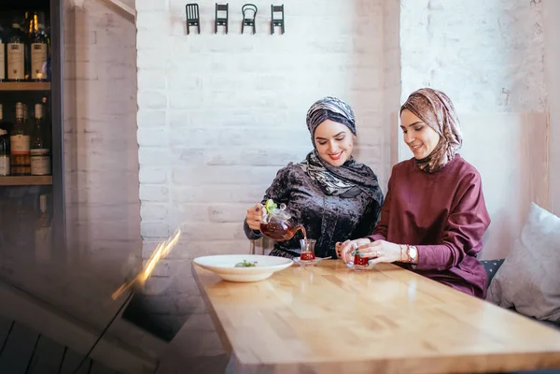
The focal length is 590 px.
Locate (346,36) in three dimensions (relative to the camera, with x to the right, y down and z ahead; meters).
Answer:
(0.31, -0.70, 2.77)

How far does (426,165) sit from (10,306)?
6.70 ft

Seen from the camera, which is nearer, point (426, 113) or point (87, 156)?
point (426, 113)

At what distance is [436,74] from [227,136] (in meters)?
0.97

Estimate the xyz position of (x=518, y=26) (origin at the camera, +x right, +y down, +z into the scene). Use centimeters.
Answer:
(104, -70, 259)

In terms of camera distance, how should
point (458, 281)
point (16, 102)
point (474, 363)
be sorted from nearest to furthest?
1. point (474, 363)
2. point (458, 281)
3. point (16, 102)

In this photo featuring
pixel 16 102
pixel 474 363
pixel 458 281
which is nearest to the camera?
pixel 474 363

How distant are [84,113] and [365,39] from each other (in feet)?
4.53

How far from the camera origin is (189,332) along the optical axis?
277 cm

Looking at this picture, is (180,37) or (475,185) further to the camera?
(180,37)

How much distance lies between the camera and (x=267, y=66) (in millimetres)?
2721

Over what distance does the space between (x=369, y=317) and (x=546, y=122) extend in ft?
5.56

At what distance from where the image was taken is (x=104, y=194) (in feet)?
9.45

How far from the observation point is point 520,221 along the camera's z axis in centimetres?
255

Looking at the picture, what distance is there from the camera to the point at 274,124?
2.73 meters

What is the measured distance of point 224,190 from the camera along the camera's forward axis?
2.72 m

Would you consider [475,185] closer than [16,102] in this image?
Yes

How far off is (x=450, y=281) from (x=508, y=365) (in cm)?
100

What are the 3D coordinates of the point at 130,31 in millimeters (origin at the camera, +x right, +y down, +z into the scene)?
(-728, -756, 2885)

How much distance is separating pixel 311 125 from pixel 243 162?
461 mm

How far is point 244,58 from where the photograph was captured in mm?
2709

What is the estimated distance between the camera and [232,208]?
2719mm

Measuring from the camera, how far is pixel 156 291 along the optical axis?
2.73m
